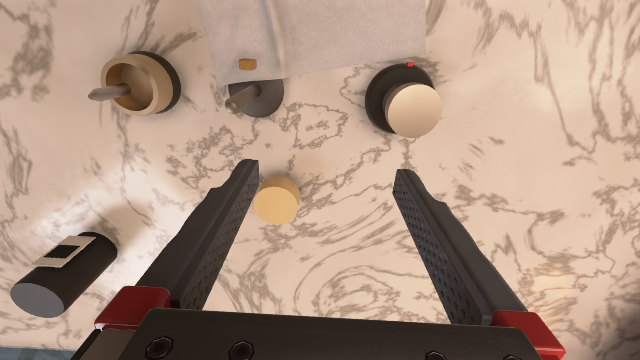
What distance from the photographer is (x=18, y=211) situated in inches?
29.04

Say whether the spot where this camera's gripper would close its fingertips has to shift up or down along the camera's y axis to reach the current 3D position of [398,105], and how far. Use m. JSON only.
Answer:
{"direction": "up", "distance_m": 0.125}

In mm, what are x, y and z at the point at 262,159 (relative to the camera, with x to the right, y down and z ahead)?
(-136, -49, 662)

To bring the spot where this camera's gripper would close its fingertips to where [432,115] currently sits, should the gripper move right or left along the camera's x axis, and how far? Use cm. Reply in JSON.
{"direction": "right", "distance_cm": 19.0}

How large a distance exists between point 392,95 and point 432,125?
0.088 m

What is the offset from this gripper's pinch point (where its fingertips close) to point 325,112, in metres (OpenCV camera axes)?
(0.008, -0.146, 0.443)

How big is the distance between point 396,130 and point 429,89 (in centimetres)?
8.4

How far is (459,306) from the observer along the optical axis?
0.087 m

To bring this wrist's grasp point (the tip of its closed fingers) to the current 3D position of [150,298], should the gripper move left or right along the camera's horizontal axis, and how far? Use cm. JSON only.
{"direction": "left", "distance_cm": 4.7}

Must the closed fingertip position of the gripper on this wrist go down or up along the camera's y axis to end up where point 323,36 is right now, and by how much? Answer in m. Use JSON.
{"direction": "up", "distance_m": 0.278}

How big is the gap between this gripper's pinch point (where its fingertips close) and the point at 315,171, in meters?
0.506

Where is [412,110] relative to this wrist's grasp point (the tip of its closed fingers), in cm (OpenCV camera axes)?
(15.5, -11.7, 31.2)

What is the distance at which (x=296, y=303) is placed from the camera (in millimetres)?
875

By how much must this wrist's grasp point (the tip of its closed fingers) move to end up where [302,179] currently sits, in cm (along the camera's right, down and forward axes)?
(-4.7, 0.1, 51.6)

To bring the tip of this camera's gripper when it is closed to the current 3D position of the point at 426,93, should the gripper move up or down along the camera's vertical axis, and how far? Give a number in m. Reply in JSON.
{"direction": "up", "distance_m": 0.143}

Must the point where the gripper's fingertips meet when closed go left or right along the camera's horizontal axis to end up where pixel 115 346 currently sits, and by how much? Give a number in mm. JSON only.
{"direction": "left", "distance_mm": 48}

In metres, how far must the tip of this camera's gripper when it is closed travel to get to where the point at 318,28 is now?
0.471

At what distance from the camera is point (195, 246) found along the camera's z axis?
92 mm

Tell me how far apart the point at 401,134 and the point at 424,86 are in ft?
0.284

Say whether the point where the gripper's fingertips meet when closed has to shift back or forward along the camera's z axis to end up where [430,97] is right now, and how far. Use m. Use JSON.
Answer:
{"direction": "forward", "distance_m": 0.302}
